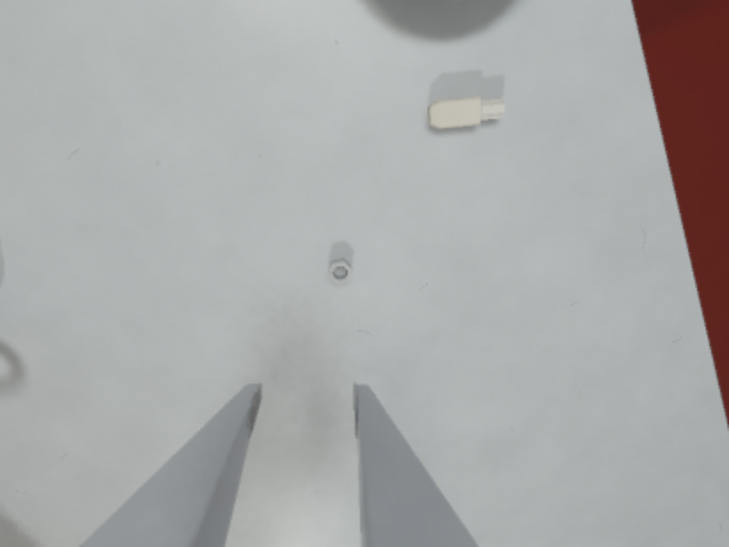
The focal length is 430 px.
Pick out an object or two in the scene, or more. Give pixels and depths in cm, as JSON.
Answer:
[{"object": "nut", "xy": [339, 277], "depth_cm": 31.3}, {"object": "plug", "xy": [463, 112], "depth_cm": 27.4}]

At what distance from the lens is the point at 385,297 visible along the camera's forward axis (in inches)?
12.87

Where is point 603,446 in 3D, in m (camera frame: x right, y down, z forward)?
(0.212, 0.154, 0.395)

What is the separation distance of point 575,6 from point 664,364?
28.5cm

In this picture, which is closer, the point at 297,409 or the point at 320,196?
the point at 320,196

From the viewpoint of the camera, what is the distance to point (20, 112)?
0.261 m

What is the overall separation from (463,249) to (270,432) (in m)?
0.219

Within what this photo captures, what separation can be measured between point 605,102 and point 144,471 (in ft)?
1.496

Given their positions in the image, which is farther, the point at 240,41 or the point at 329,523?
the point at 329,523

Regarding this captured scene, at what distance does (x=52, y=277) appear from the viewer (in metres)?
0.299

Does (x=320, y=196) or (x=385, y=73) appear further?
(x=320, y=196)

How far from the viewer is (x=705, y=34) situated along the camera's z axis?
948mm

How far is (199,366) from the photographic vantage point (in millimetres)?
334

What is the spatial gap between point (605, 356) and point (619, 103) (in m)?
0.194

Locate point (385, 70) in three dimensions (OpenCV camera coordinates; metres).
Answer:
(0.013, -0.128, 0.272)

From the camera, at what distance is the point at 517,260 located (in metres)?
0.325

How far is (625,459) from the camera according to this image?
402 mm

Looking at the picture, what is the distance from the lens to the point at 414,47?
0.269 m
